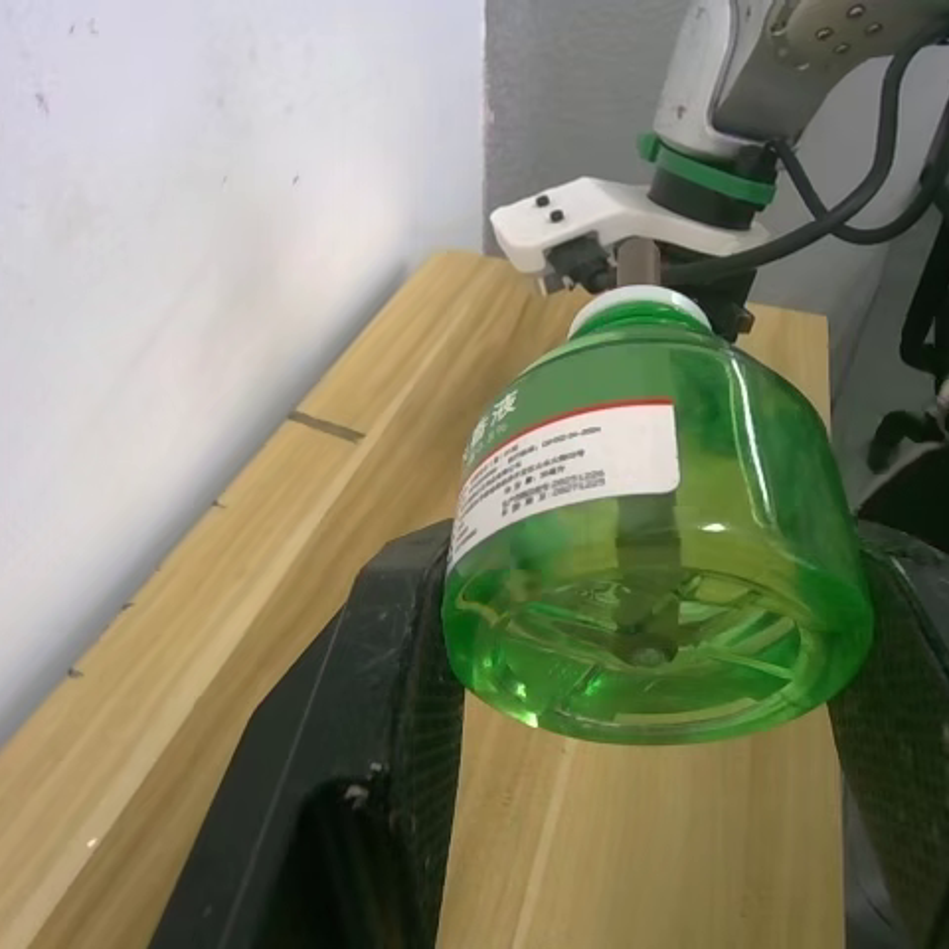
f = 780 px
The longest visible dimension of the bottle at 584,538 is 2.3 inches.
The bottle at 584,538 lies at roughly 2.6 inches from the camera.
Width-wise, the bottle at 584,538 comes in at 1.5 inches.
